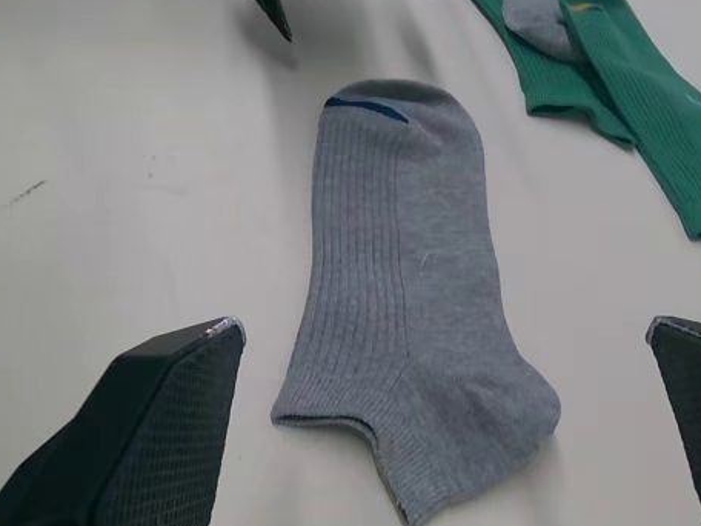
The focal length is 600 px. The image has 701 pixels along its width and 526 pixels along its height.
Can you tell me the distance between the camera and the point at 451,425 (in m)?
0.210

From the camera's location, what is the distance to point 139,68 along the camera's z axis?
30.4 cm

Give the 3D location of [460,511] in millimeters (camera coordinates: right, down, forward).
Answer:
(37, 83, 196)

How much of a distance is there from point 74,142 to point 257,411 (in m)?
0.149

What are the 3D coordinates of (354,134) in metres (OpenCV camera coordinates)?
(0.002, -0.063, 0.295)

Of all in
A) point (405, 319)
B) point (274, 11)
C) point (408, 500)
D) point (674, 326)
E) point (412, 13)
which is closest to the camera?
point (674, 326)

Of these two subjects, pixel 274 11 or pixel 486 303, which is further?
pixel 274 11

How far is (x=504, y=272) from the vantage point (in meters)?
0.261

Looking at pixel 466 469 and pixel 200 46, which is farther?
pixel 200 46

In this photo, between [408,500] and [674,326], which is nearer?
[674,326]

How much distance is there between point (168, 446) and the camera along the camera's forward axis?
0.238 feet

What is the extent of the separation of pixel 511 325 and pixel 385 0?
0.241 metres

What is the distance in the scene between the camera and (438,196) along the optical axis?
281 millimetres

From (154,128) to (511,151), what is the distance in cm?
17.7

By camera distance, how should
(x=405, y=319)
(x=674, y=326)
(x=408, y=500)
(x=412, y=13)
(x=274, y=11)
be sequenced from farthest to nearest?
(x=412, y=13)
(x=274, y=11)
(x=405, y=319)
(x=408, y=500)
(x=674, y=326)

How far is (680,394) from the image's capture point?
0.090m

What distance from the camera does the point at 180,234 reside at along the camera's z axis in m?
0.247

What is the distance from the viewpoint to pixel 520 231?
27.8 cm

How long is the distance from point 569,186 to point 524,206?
34mm

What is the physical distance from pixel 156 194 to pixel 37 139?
0.060 m

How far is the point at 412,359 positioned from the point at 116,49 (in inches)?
8.61

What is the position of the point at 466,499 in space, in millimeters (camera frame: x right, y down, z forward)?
(39, 80, 198)

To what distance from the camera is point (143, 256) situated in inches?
9.39
